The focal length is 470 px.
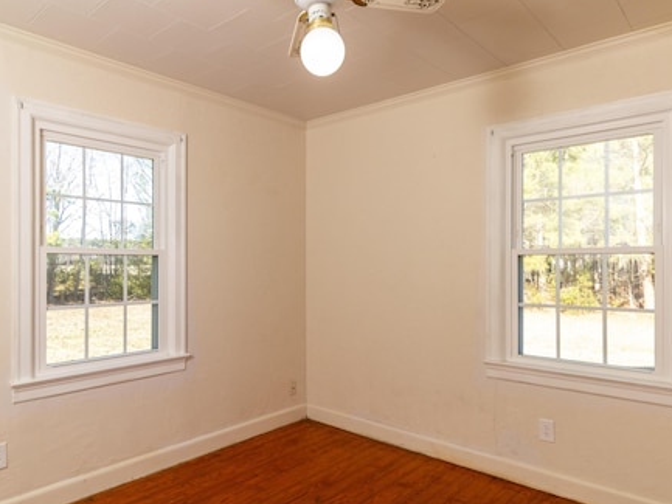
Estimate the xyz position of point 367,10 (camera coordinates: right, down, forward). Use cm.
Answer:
(14, -115, 229)

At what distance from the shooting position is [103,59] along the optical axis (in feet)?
9.10

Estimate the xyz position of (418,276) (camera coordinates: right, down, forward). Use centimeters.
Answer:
(59, 19, 348)

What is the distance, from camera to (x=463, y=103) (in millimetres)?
3291

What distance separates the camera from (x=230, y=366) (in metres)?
3.51

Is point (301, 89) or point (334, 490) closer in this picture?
point (334, 490)

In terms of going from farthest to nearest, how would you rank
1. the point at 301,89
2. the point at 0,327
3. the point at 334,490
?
the point at 301,89, the point at 334,490, the point at 0,327

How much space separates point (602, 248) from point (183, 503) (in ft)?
9.21

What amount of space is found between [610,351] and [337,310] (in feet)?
6.41

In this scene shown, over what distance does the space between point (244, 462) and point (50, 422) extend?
4.10 ft

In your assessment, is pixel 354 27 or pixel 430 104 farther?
pixel 430 104

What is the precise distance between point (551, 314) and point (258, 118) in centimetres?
255

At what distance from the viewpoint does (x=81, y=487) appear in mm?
2594

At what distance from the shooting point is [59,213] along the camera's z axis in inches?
105

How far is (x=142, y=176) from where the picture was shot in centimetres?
309

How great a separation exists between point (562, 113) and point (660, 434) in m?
1.85

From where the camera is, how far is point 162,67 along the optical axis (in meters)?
2.94

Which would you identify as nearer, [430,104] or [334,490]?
[334,490]

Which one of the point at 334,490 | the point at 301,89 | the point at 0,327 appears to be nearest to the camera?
the point at 0,327

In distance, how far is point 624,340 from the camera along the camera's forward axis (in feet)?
9.02

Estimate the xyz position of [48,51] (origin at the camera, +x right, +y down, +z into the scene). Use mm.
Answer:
(-1603, -1112, 2560)

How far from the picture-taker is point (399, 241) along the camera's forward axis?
3.59m

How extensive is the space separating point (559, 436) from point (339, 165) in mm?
2503
